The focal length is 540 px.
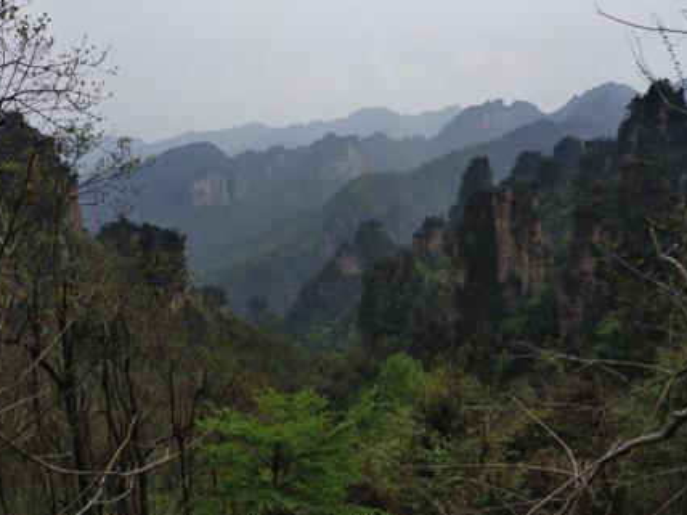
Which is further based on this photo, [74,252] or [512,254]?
[512,254]

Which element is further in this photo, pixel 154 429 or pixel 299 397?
pixel 154 429

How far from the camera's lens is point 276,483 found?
8.48 metres

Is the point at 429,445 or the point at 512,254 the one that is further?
the point at 512,254

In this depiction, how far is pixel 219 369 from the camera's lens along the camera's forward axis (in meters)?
11.1

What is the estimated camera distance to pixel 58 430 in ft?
24.9

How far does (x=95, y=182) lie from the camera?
276 inches

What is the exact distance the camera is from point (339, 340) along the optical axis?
67.9 meters

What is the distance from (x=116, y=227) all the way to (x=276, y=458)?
19.2ft

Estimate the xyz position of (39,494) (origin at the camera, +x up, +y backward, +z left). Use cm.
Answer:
(-437, -1016, 558)

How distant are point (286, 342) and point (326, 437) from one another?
41.1 meters

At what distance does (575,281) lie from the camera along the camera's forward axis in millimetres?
29817

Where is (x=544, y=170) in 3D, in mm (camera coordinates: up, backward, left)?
(9110, -55989, -21235)

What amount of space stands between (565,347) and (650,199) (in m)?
10.9

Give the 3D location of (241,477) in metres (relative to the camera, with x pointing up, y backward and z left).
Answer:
(-3.38, -8.38, 1.56)

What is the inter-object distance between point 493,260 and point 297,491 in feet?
109

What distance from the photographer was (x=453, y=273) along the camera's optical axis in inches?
1656

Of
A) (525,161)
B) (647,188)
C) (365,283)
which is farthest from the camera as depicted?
(525,161)

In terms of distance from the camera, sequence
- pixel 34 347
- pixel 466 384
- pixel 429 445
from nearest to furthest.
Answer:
pixel 34 347 → pixel 429 445 → pixel 466 384

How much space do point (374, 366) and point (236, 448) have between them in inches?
1230

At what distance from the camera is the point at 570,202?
166ft

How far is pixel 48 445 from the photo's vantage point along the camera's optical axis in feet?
30.6

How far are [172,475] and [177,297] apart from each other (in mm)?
3956
